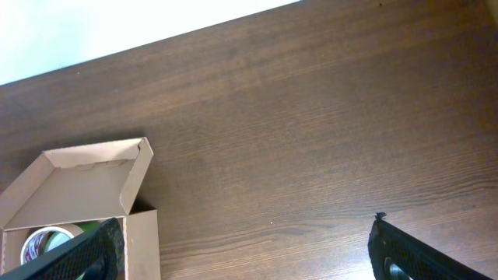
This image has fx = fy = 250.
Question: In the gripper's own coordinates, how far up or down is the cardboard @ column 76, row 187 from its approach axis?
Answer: 17.7 cm down.

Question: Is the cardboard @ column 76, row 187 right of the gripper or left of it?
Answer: Left.

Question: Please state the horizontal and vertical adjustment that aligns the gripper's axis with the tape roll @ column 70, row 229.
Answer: 27.3 cm left; 21.6 cm down.

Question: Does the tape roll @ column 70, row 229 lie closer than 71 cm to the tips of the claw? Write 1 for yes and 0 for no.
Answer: 1

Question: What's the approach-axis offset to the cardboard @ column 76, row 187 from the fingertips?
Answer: 27.5 cm.

